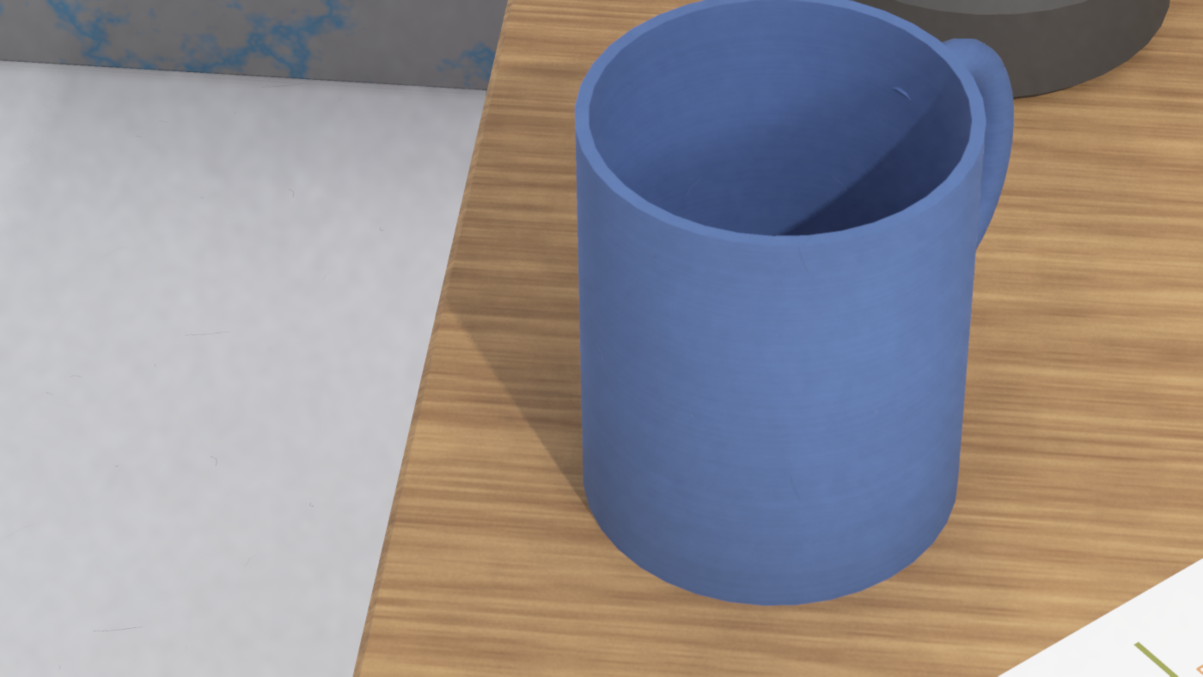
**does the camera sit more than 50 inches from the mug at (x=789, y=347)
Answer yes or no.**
No.

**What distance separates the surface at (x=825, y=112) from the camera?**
~30.8 inches.

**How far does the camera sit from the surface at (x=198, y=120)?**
~81.3 inches.

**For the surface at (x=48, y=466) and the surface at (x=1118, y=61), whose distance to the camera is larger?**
The surface at (x=48, y=466).

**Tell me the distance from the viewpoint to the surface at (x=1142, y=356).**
~32.7 inches.

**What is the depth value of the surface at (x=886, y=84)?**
~30.2 inches.

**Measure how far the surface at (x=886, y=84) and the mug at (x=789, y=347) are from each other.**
~3.1 inches.

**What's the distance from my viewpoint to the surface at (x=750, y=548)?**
~29.9 inches.

